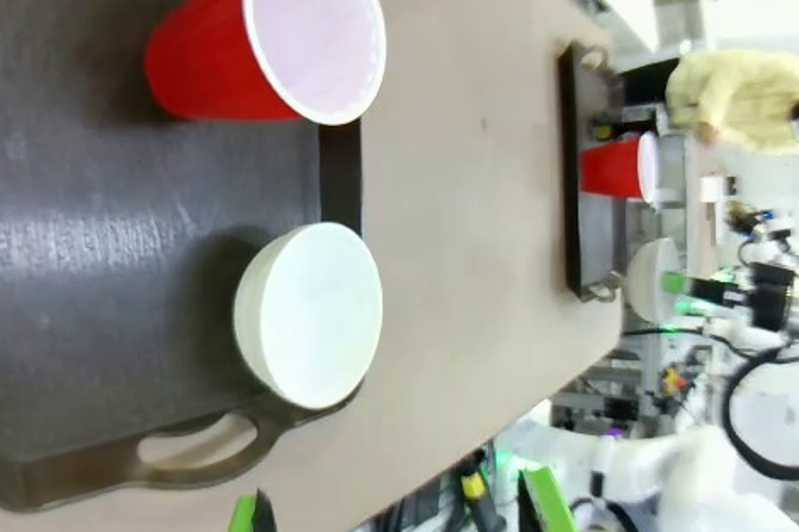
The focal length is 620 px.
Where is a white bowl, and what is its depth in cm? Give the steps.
Location: (308, 313)
Edge pixels: (307, 225), (307, 410)
Apparent size = 410 - 225 = 185 px
True size ≈ 11.4 cm
Depth = focal length · true size / apparent size = 620 · 11.4 / 185 = 38.2 cm
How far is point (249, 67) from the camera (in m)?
0.257
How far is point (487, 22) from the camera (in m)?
0.676
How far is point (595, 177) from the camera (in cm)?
86.8
